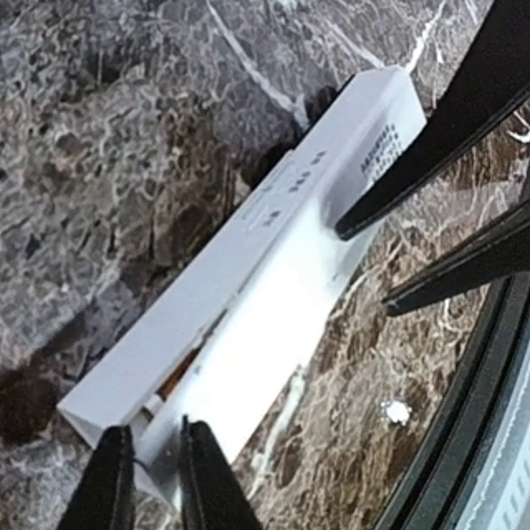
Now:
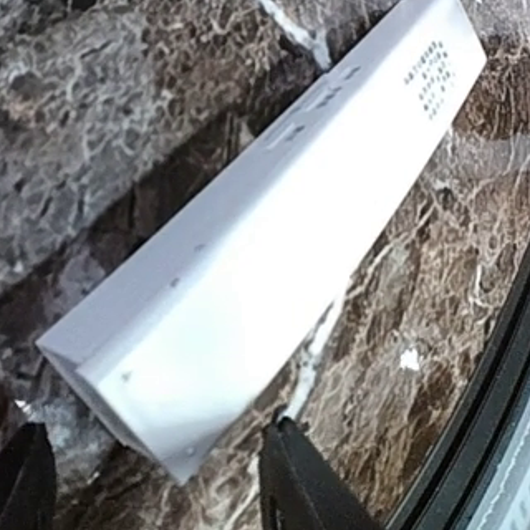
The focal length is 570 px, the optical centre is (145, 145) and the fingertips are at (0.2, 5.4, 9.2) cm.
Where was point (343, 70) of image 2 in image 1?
[312, 151]
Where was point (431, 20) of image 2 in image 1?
[384, 102]
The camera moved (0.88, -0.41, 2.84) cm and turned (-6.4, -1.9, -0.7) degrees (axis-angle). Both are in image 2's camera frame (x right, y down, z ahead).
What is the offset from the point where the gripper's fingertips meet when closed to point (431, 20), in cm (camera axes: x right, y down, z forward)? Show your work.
Match in image 1: (384, 102)
Lens distortion: too large to triangulate
Estimated depth ≈ 13.9 cm
Right of the camera ≈ 7.8 cm
Down from the camera ≈ -3.4 cm
Offset = (right, down, depth) − fingertips = (7.8, -3.4, 13.9) − (0.2, 5.4, 9.2) = (7.6, -8.8, 4.7) cm
Is that point where the fingertips would close? no
